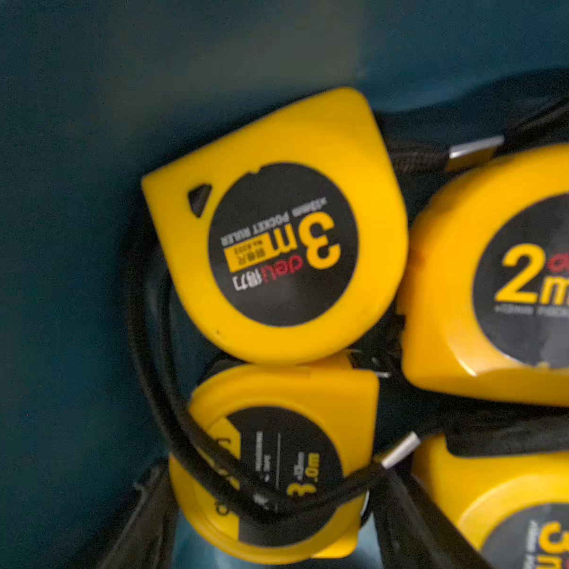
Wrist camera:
Left of the end effector or right of it, where's the smaller yellow tape measure seen at column 560, row 510?
Answer:
right
Work out how far the smaller yellow tape measure seen at column 560, row 510 is from the camera's viewpoint. Report lengths in centimeters.
Answer:
7.2
